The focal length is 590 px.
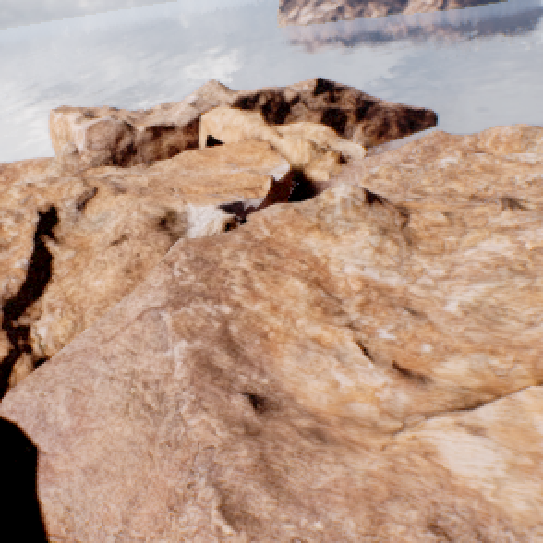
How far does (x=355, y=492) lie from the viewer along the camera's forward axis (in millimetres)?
18357

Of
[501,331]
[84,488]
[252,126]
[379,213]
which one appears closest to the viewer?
[84,488]

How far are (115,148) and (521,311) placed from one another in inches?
1989

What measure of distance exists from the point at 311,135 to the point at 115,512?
2058 inches

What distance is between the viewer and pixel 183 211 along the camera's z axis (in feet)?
128

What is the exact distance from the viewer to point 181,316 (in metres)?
26.8

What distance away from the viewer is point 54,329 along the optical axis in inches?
1279

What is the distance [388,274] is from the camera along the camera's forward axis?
32.7 meters

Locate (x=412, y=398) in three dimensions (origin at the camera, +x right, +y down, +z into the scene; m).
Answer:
(5.05, 4.70, 23.90)

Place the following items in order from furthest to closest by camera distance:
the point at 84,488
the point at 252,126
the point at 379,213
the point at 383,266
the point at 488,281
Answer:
the point at 252,126 > the point at 379,213 > the point at 383,266 > the point at 488,281 > the point at 84,488

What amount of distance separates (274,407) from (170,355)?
16.0 ft

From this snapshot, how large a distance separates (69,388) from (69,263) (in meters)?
14.4

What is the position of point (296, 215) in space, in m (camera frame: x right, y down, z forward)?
(1.29, -3.61, 37.95)

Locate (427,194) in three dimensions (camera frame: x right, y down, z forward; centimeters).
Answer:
(1048, -550, 4411)

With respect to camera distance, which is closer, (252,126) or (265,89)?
(252,126)

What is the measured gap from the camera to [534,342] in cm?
2581

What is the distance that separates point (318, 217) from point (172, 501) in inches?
863

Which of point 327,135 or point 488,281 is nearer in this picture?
point 488,281

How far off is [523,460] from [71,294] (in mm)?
25277

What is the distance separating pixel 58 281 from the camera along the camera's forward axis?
37057 mm

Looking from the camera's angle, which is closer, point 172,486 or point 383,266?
point 172,486

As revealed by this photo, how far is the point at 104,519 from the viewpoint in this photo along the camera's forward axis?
65.7 ft

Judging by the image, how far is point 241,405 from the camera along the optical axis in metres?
22.3
